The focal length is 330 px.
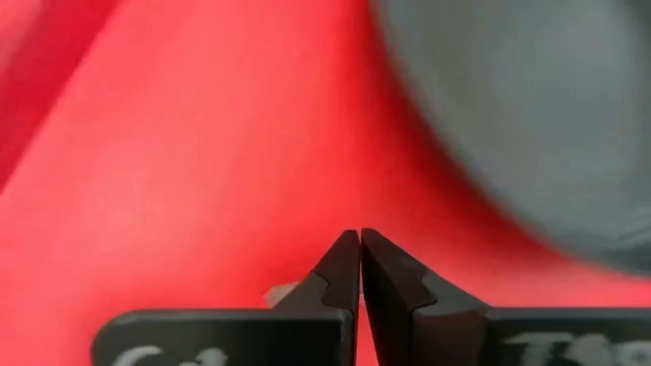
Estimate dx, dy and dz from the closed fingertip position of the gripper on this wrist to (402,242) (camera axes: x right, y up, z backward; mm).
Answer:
(22, -5, -35)

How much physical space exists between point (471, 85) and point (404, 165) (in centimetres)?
5.0

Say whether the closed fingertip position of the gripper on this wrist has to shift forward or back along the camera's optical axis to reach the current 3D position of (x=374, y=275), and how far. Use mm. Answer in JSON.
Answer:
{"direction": "back", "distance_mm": 26}

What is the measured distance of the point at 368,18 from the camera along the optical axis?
16.2 centimetres

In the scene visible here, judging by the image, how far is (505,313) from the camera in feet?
0.12

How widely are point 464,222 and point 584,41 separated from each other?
0.427 ft

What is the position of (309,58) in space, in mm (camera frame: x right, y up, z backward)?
(-9, 59, -151)

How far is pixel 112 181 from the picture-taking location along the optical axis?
120mm

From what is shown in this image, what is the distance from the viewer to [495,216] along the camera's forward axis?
0.16 metres

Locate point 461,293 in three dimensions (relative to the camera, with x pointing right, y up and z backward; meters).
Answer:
(0.026, -0.021, -0.064)

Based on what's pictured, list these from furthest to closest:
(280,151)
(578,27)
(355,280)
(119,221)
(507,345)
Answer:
(578,27), (280,151), (119,221), (355,280), (507,345)

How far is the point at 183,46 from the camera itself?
5.38 inches

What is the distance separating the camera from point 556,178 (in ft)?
0.52

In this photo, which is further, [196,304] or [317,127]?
[317,127]

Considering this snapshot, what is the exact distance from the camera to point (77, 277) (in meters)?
0.11

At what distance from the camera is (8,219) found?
109mm

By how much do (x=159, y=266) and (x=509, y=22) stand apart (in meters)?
0.20

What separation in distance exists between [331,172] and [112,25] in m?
0.11

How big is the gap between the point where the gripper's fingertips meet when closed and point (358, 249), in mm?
21

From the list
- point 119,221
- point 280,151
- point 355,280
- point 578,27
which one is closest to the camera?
point 355,280

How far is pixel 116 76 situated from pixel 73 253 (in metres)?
0.07

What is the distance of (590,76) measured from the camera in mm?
180

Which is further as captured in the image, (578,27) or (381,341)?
(578,27)

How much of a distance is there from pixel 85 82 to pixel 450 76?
15.1 cm

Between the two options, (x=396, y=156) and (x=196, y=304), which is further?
(x=396, y=156)

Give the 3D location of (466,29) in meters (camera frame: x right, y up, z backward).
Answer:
(0.067, 0.076, -0.159)

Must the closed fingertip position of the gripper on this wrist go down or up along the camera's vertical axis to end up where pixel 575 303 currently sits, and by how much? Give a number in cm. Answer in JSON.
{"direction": "down", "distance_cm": 3.9}
